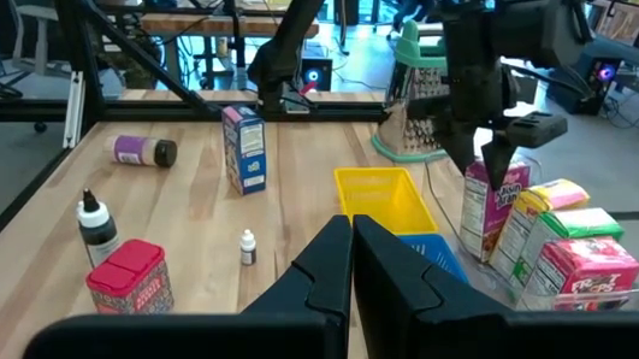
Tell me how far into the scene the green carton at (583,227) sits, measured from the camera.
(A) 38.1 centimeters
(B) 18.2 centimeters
A
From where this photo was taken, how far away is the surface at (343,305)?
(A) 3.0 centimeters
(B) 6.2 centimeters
B
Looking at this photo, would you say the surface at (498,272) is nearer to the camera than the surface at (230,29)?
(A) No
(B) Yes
B
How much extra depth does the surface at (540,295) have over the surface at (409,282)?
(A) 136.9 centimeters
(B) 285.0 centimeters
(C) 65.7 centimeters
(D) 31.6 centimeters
D
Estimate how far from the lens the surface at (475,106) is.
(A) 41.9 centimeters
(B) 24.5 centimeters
A
